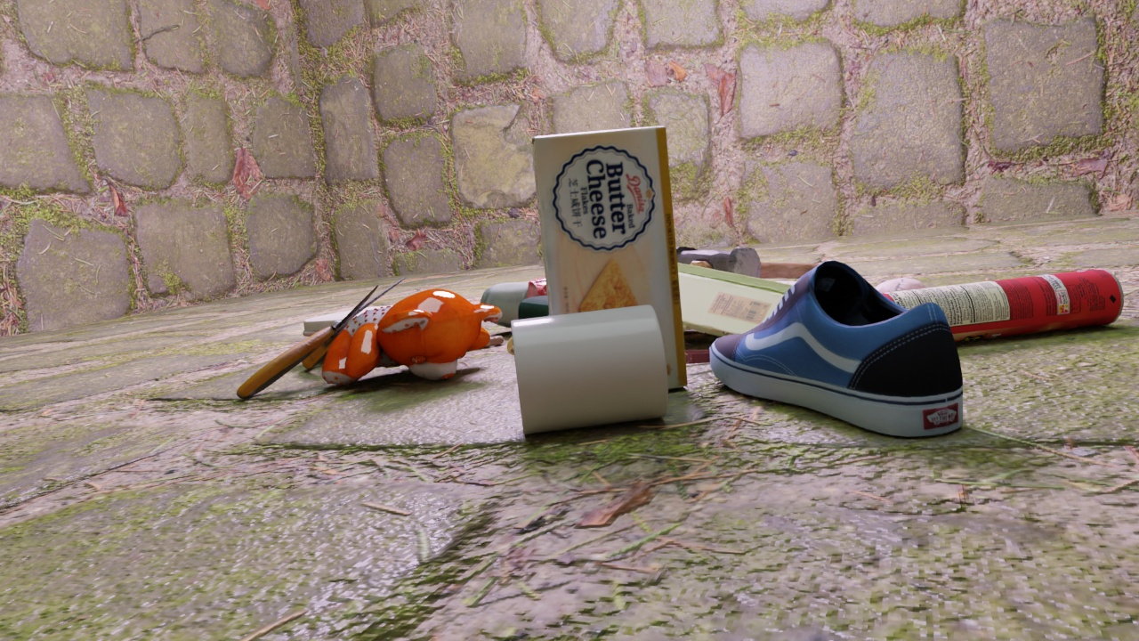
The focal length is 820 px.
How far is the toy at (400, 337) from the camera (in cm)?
83.3
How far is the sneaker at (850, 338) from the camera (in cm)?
56.3
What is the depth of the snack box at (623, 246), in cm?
65.1
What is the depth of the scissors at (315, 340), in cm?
89.2
